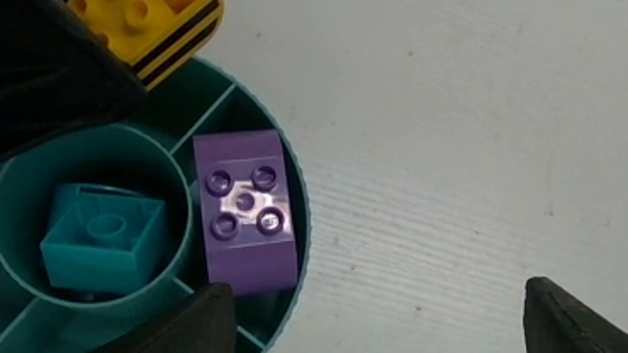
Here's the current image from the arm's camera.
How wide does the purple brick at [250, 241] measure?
roughly 31 mm
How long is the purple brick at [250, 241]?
roughly 60 mm
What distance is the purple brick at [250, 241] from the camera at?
roughly 236 mm
